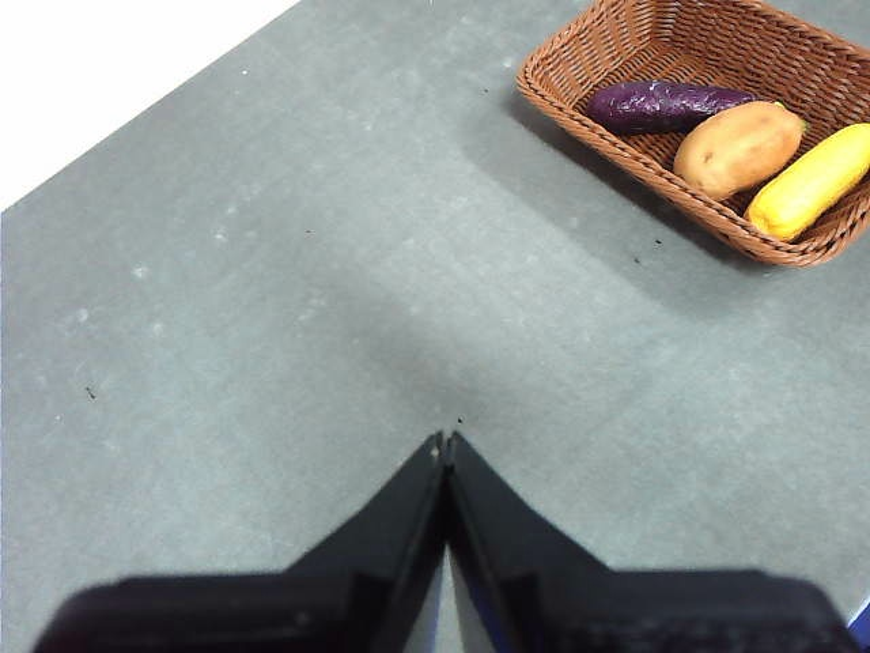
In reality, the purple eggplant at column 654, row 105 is 4.0 cm wide.
